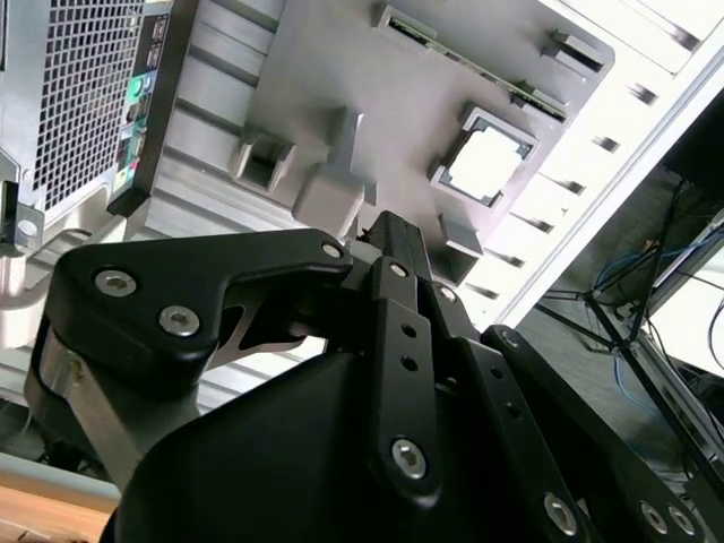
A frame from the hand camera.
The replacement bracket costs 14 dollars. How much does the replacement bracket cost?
The replacement bracket costs 14 dollars.
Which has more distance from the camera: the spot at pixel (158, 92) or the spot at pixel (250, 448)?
The spot at pixel (158, 92)
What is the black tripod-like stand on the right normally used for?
A stand like that is normally used to hold up equipment and keep it steady.
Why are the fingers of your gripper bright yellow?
They aren't yellow; the gripper's fingers are black.
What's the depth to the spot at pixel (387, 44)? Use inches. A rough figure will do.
12 inches
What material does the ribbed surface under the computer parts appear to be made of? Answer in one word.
Metal
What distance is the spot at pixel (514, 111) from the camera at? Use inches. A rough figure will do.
13 inches
